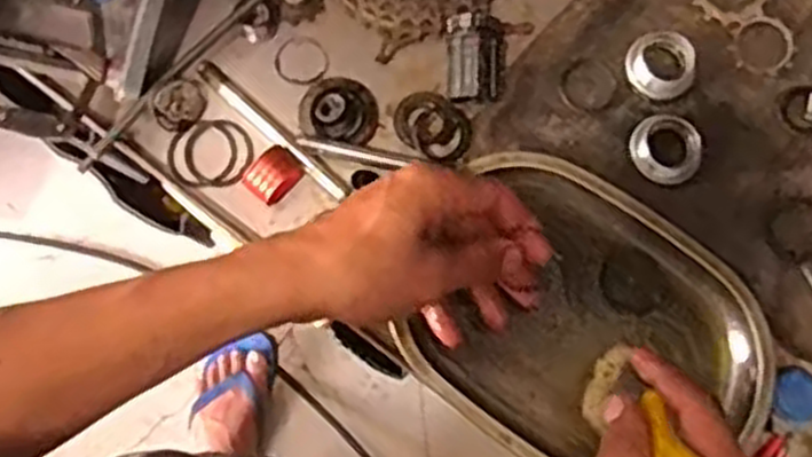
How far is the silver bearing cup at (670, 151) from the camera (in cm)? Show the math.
Edges: (627, 150), (704, 150)
Actual size ≈ 4.7 cm
Size in the image = 704 - 627 = 77 px
Focal length ≈ 920 px
Distance from the camera = focal length × actual size / size in the image = 920 × 4.7 / 77 = 56.2 cm
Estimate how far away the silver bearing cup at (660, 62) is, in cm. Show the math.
Edges: (624, 66), (696, 66)
Actual size ≈ 4.6 cm
Size in the image = 696 - 624 = 72 px
Distance from the camera = focal length × actual size / size in the image = 920 × 4.6 / 72 = 58.8 cm
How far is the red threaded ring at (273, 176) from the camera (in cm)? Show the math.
Edges: (253, 195), (293, 155)
Actual size ≈ 3.3 cm
Size in the image = √((293 - 253)² + (195 - 155)²) = 57 px
Distance from the camera = focal length × actual size / size in the image = 920 × 3.3 / 57 = 53.3 cm
